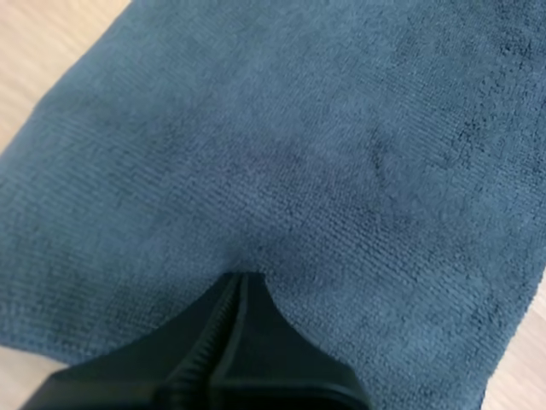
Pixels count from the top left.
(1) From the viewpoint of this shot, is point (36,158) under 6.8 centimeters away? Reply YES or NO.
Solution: NO
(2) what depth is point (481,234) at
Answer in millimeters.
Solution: Close to 134 millimeters.
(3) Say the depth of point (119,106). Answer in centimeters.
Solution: It's 12.2 centimeters away.
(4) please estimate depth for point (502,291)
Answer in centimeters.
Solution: The depth is 12.9 centimeters.
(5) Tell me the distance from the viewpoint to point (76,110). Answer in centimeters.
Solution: 12.0 centimeters or so.
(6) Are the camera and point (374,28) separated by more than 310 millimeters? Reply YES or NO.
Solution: NO
